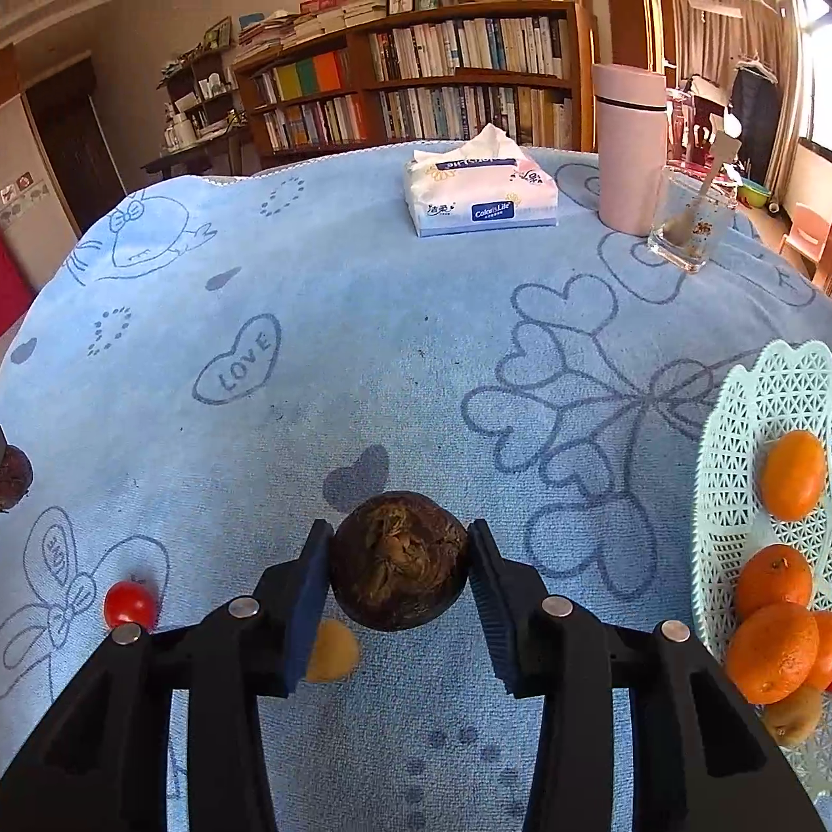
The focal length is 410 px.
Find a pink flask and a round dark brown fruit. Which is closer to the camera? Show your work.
Pink flask: at (630, 144), depth ~ 22.6 cm
Round dark brown fruit: at (399, 568), depth ~ 10.2 cm
Comparison: 10.2 < 22.6
Answer: round dark brown fruit
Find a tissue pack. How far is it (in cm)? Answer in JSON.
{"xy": [481, 194], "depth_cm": 28.3}
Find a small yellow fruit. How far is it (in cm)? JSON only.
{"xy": [331, 649], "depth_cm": 12.9}
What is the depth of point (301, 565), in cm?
9.6
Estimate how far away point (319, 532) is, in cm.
11.3
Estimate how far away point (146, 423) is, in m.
0.235
